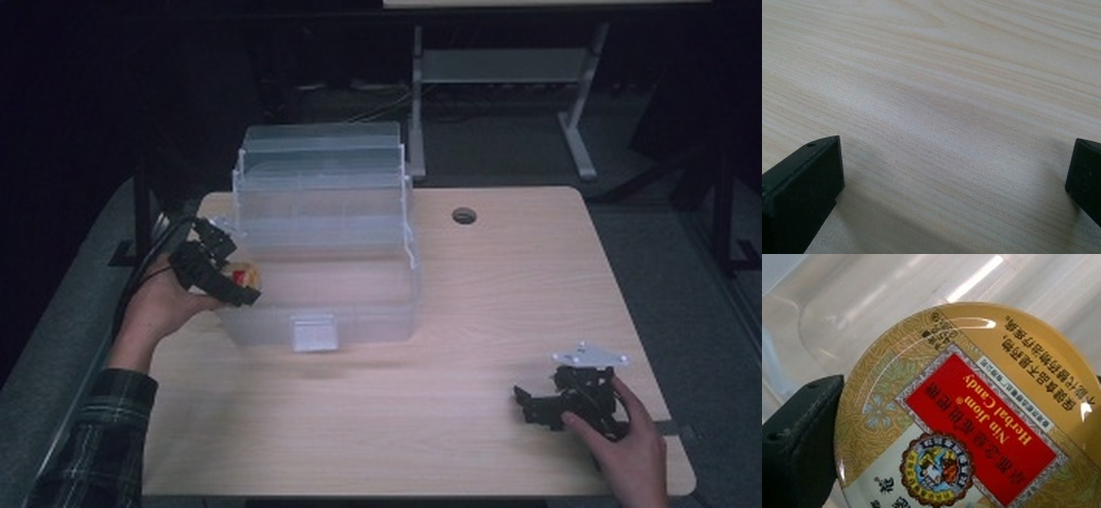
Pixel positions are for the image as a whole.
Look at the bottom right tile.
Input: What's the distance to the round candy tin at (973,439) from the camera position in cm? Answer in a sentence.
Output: Relative to the camera, the round candy tin at (973,439) sits at a depth of 7.9 cm.
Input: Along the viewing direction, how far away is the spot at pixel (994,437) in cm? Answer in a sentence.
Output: The distance between the lens and the spot at pixel (994,437) is 7.8 cm.
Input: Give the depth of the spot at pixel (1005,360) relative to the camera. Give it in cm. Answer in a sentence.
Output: The range from the camera to the spot at pixel (1005,360) is 8.0 cm.
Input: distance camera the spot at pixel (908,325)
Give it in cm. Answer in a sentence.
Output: The spot at pixel (908,325) appears at a camera distance of 8.2 cm.
